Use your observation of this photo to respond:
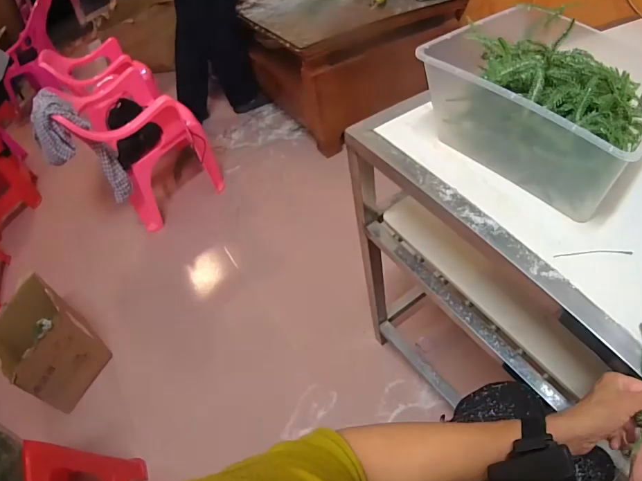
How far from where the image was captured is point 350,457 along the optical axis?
1.061 feet

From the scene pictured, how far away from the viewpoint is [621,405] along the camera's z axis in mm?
283

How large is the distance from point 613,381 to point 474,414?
21.2 centimetres

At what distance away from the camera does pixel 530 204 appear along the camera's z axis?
479 mm

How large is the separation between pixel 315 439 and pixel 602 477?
0.386 m

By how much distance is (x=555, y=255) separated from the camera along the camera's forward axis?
1.413 feet

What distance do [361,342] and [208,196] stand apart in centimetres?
91.9

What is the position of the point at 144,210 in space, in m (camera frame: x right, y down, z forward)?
(-0.719, -0.124, 1.611)

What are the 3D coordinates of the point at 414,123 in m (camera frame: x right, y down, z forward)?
(0.136, -0.177, 0.612)

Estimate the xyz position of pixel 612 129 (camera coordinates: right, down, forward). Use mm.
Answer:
(328, -138, 395)

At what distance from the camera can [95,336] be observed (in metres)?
1.293

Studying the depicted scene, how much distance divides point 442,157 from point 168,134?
47.87 inches

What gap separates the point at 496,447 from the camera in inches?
11.95

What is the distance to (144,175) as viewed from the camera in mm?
1513

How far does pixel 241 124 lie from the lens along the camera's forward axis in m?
2.030

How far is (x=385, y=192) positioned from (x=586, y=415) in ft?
1.777

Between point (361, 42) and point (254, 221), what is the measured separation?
77.6 cm

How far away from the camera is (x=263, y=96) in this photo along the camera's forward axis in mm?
2068
